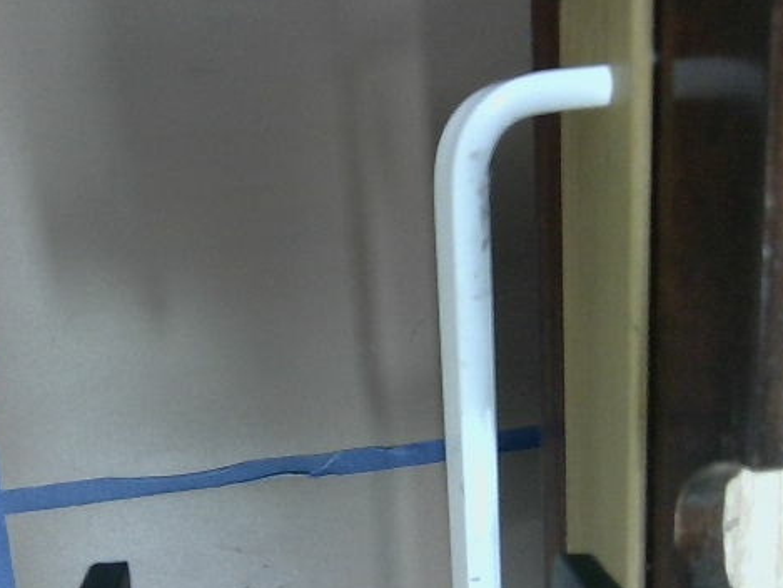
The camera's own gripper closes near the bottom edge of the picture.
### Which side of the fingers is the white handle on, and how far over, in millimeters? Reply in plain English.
Something like 23 mm right.

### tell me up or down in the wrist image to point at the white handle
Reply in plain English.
Move up in the image.

